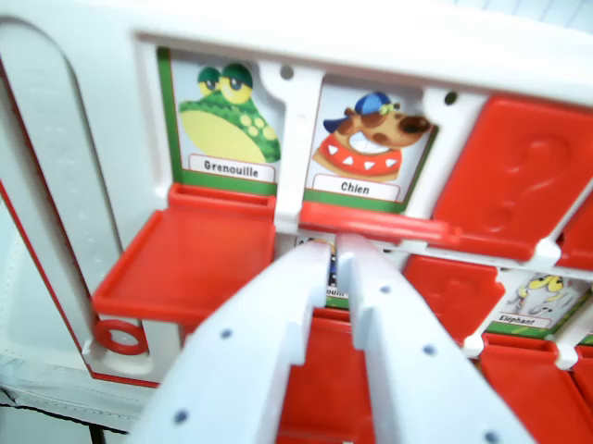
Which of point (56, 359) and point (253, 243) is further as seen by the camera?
point (56, 359)

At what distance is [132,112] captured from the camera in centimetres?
6.5

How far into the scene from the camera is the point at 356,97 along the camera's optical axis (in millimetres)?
67

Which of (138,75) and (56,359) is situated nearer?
(138,75)

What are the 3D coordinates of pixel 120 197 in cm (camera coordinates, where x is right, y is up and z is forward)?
(-4.2, 0.3, 7.7)

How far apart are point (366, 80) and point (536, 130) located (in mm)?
33

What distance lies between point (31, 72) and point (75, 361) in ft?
0.430

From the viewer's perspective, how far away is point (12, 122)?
0.229 ft

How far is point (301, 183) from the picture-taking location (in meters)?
0.075

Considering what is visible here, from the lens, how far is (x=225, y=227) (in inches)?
2.85

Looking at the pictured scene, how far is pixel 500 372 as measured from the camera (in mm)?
98

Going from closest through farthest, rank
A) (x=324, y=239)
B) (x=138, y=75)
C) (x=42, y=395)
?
(x=138, y=75) < (x=324, y=239) < (x=42, y=395)

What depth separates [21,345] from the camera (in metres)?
0.141

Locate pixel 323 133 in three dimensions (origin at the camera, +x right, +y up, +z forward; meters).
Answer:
(0.006, 0.017, 0.073)

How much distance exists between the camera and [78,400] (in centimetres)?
13.9

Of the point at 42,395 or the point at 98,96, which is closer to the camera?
the point at 98,96

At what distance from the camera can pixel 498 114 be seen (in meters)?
0.060

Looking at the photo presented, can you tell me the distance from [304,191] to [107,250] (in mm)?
58

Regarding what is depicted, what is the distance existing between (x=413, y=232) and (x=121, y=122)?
0.068 m

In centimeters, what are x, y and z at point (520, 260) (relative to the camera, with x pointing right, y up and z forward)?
(5.5, -1.2, 7.9)

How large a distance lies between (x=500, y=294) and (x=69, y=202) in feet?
0.381

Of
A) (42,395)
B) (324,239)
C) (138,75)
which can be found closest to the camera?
(138,75)
